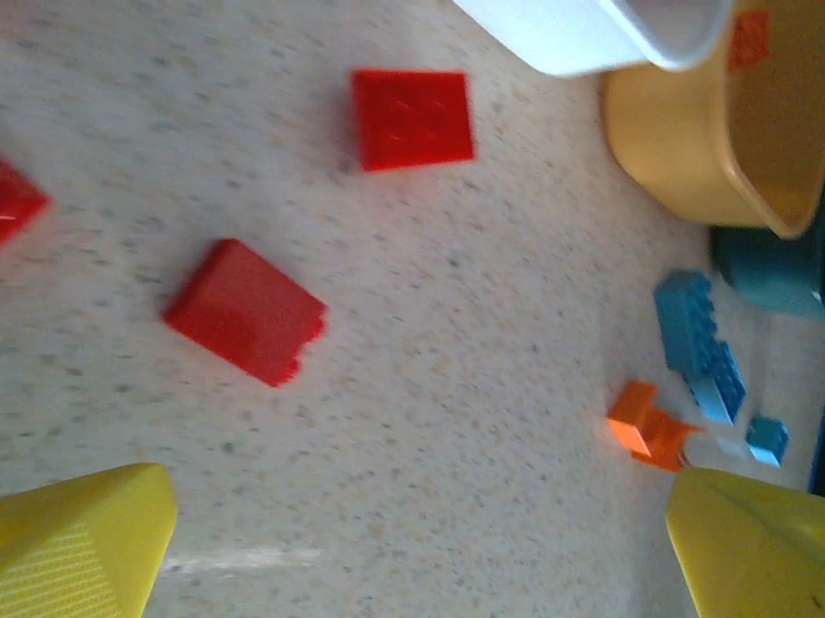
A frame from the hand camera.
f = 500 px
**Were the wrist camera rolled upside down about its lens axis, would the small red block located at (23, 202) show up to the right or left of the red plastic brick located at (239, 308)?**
right

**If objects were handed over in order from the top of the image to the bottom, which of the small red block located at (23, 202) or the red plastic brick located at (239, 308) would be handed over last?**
the red plastic brick

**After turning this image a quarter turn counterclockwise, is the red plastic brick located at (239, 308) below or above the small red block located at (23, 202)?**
above

